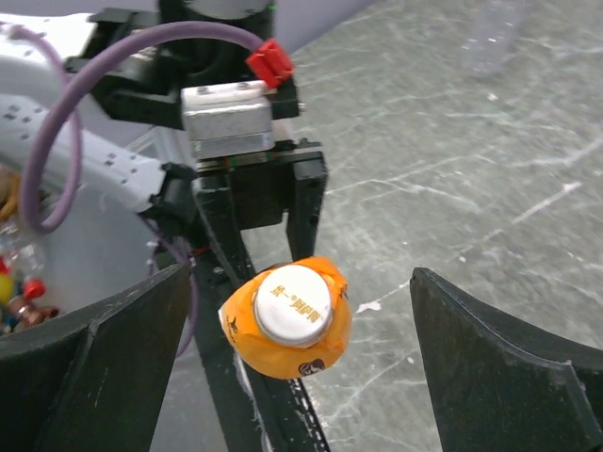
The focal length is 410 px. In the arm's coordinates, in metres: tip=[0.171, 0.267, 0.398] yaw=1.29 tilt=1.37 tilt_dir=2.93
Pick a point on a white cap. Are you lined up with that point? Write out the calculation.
White cap: at (291, 297)
Spot straight below the gripper: (313, 288)
Gap right in the image ~ -0.008 m
Gap up in the image ~ -0.003 m
Image right, in the arm's axes = (cos(yaw), sin(yaw)) = (cos(1.29), sin(1.29)) = (0.277, 0.961)
Image up, in the arm's axes = (-sin(yaw), cos(yaw)) = (-0.961, 0.277)
Move = gap right * image right + gap up * image up = -0.008 * (0.277, 0.961) + (-0.003) * (-0.961, 0.277) = (0.001, -0.009) m
New position = tip + move = (0.171, 0.267) + (0.001, -0.009) = (0.172, 0.258) m
Distance to move = sqrt(0.001**2 + (-0.009)**2) = 0.009 m
Lined up (within 0.02 m)? 0.009 < 0.02, so yes
